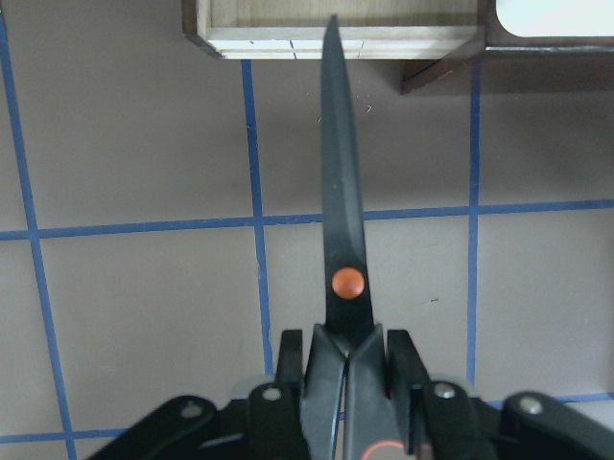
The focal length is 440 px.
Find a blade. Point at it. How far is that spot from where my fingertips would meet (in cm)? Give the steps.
Where the fingertips would meet: at (343, 390), depth ≈ 16.0 cm
Blade: at (348, 316), depth ≈ 14.3 cm
Ahead = object depth − fingertip depth = 14.3 − 16.0 = -1.7 cm
Right of the fingertips ≈ 0.0 cm
Down from the fingertips ≈ -3.0 cm
Straight-line distance = √(ahead² + right² + down²) = √((-1.7)² + 0.0² + (-3.0)²) = 3.4 cm
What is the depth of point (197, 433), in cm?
10.1
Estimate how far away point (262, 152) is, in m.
0.471
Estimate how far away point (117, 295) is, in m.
0.485
